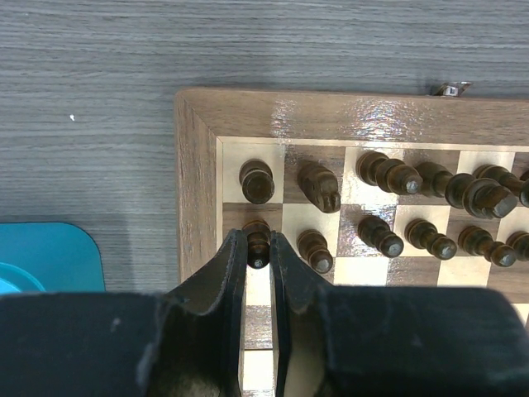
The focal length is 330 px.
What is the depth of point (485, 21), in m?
0.17
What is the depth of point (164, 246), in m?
0.20
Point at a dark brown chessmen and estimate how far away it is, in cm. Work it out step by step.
Pixel: (377, 169)
Opposite edges: (382, 189), (394, 159)
Size in pixels = √((394 − 382)² + (189 − 159)²) = 32 px
Real size ≈ 1.4 cm
Depth = focal length × real size ÷ size in pixels = 330 × 1.4 ÷ 32 = 14.4 cm
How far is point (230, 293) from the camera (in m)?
0.08
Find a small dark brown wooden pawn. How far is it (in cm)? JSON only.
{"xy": [312, 250], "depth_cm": 15.4}
